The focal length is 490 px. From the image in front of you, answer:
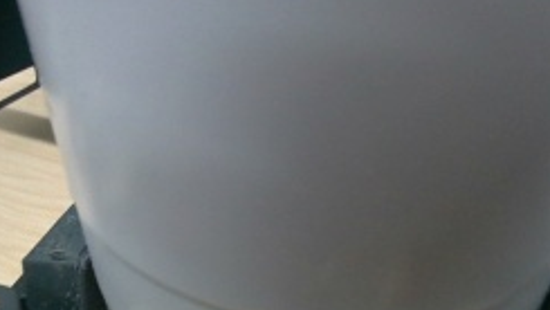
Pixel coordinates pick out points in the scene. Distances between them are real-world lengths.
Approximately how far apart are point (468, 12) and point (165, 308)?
1.82 inches

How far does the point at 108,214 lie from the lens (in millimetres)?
55

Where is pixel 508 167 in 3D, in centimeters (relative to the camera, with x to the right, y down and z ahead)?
(2.0, 0.1, 4.3)

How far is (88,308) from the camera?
0.234 ft

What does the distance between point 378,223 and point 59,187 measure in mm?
399

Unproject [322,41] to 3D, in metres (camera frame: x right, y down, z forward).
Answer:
(0.003, -0.008, 0.036)

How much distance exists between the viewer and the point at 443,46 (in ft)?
0.12

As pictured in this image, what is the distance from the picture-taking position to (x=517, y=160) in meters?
0.04

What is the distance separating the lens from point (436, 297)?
5.2 cm

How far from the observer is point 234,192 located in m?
0.04

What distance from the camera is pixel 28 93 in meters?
0.55

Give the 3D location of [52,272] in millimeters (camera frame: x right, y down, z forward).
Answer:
(-33, 17, 69)

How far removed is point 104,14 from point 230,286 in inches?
1.18

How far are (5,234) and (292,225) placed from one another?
0.36m

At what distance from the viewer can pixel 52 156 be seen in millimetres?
436

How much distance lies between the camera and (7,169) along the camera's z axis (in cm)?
41.2
